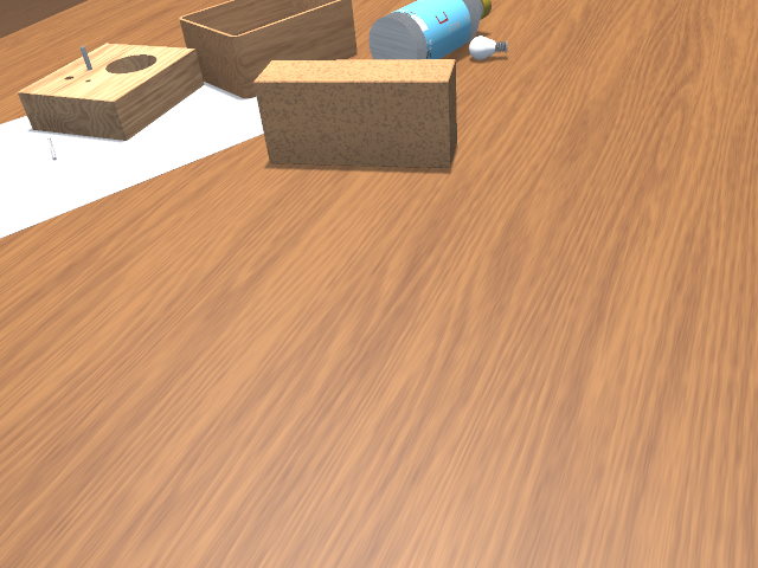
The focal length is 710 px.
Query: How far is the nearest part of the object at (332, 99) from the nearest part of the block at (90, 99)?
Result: 5.5 inches.
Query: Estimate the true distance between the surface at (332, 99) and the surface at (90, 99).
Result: 9.1 inches.
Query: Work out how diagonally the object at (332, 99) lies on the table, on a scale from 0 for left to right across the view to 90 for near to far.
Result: 12°.
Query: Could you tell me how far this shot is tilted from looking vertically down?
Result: 52°.
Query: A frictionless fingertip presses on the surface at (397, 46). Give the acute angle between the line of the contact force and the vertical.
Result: 90°.
